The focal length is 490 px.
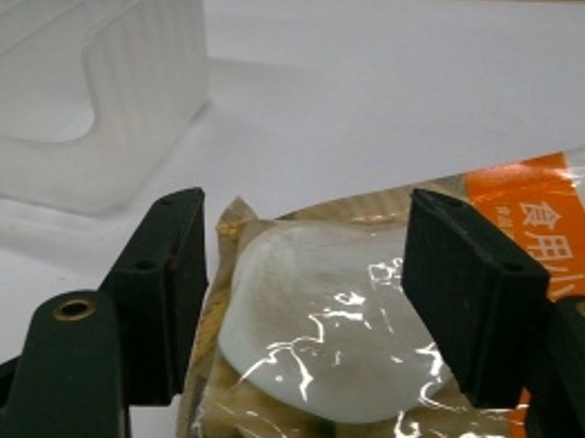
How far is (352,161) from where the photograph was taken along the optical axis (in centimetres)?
26.5

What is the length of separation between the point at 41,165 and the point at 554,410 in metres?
0.220

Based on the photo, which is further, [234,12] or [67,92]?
[234,12]

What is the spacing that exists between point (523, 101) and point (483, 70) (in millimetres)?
41

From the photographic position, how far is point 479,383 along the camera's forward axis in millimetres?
80

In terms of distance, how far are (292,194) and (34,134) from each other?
0.165 metres

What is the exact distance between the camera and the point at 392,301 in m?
0.149

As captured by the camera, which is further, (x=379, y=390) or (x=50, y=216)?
(x=50, y=216)

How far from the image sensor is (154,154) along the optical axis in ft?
0.863

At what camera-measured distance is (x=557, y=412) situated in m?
0.070

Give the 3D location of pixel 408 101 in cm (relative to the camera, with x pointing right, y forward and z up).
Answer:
(7.1, 30.2, 7.3)

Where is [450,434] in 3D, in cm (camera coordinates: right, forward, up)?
(4.1, 12.8, -5.6)

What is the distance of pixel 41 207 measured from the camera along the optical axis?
254 millimetres

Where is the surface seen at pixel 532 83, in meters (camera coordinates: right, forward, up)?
(0.149, 0.307, 0.085)

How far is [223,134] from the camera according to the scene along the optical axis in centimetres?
29.1

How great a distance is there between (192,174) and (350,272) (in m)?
0.138

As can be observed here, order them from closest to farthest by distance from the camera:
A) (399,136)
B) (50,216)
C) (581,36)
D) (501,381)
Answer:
(501,381), (50,216), (399,136), (581,36)

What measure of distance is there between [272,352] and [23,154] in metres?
0.155

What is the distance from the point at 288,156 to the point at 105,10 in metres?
0.161

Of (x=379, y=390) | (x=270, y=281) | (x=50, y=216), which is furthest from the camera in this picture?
(x=50, y=216)

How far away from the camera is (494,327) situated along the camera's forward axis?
7.7cm

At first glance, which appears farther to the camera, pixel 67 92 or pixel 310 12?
pixel 310 12

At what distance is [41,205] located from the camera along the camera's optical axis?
251mm
